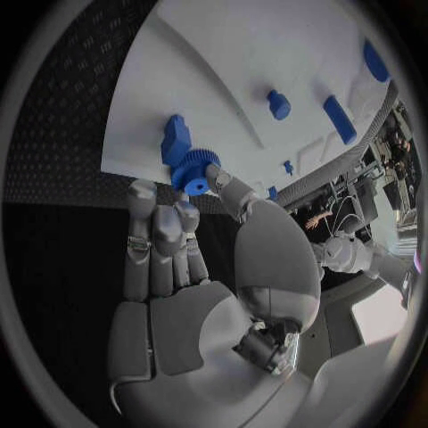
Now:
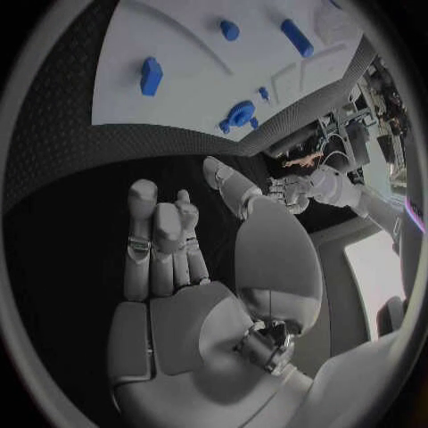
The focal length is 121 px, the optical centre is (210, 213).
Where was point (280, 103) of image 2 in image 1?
[300, 175]
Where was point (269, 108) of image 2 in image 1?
[290, 179]
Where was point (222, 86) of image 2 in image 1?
[250, 158]
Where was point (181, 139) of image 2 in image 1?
[197, 202]
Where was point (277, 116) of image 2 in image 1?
[294, 184]
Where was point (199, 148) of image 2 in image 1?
[214, 210]
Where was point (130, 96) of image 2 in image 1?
[149, 153]
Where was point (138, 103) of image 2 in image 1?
[157, 162]
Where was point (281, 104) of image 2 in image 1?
[301, 175]
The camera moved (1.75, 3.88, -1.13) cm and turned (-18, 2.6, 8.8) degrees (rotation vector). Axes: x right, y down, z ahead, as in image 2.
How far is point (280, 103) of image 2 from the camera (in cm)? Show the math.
Match in image 1: (300, 175)
Lens distortion: too large to triangulate
Depth by eye ≈ 23.0 cm
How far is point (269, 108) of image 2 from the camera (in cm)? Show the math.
Match in image 1: (290, 179)
Lens distortion: too large to triangulate
Depth by eye ≈ 24.2 cm
